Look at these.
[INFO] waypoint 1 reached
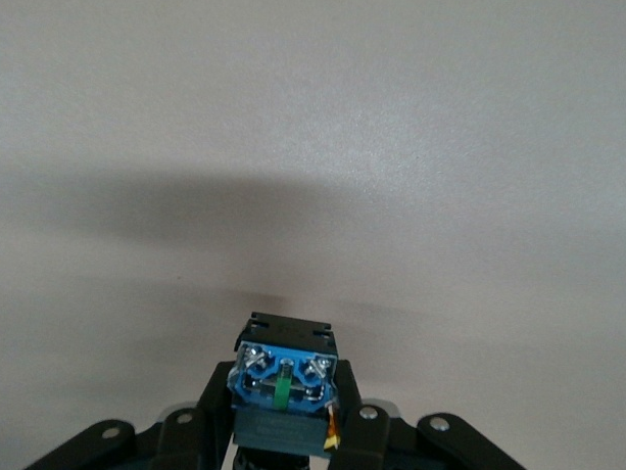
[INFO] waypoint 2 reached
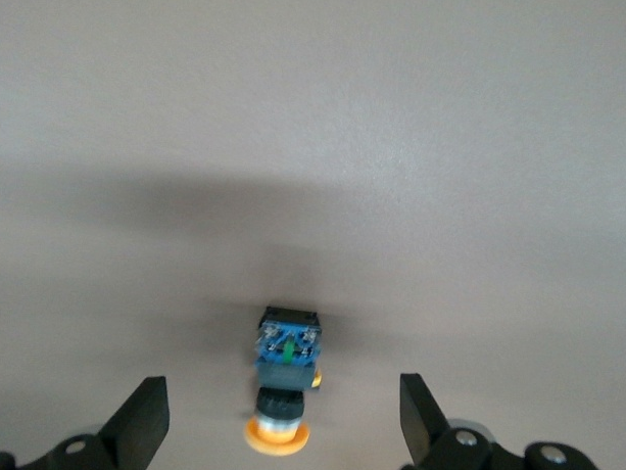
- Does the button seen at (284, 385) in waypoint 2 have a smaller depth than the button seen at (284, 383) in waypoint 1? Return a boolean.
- false
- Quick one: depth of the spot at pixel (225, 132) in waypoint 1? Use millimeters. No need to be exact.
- 182 millimetres
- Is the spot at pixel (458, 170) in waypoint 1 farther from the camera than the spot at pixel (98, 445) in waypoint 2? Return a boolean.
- true
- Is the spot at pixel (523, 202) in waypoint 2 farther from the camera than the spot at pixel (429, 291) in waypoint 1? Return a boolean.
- true
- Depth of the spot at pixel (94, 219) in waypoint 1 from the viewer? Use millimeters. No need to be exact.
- 185 millimetres
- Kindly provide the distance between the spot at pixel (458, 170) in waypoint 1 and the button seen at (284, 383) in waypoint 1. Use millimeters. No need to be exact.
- 128 millimetres
